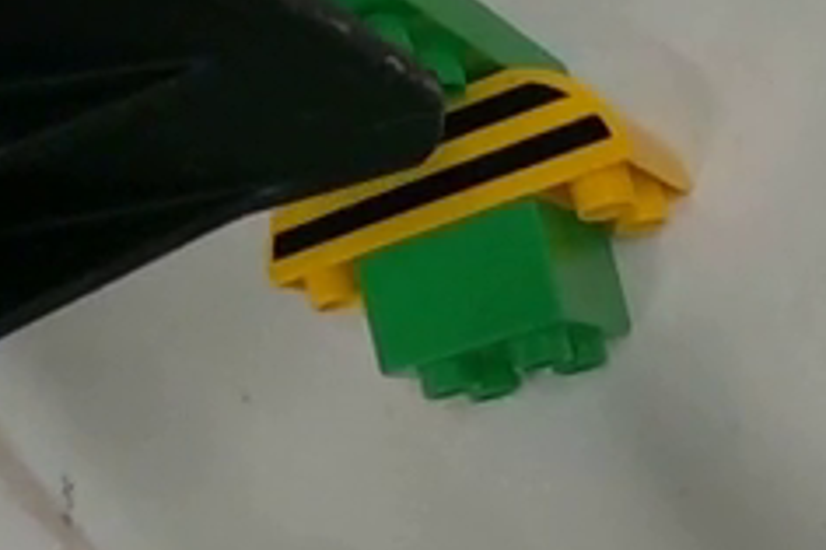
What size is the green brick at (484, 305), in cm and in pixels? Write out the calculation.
True size: about 4.0 cm
Edges: (376, 338), (614, 267)
Apparent size = sqrt((614 - 376)^2 + (338 - 267)^2) = 248 px
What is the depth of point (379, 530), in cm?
24.6
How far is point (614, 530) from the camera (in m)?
0.230
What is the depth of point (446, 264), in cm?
20.6
